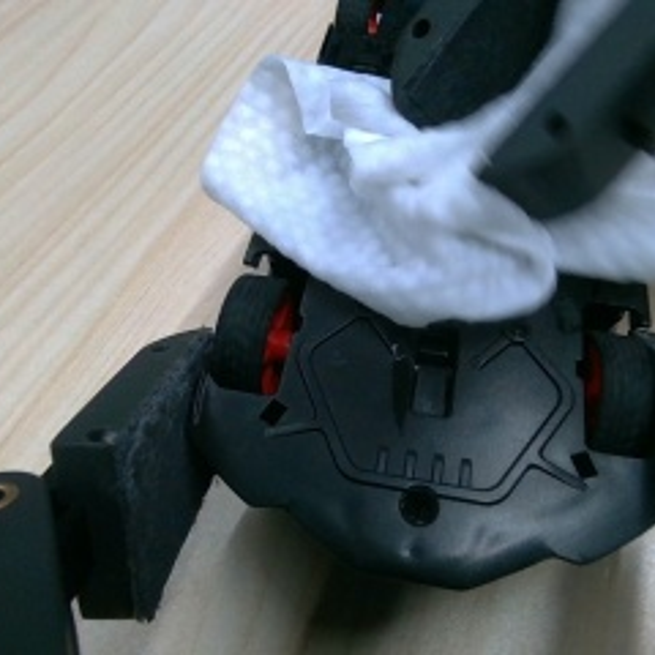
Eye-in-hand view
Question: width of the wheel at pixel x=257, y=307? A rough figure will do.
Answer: 0.01 m

